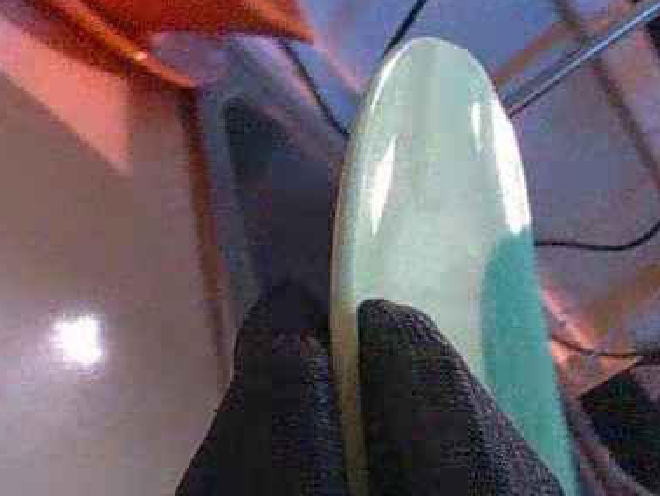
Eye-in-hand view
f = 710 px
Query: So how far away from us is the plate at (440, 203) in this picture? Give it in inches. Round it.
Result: 7 in
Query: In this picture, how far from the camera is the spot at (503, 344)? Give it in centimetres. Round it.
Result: 20 cm
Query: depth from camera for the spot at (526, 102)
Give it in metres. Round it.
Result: 0.57 m
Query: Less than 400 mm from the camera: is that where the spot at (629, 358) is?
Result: No
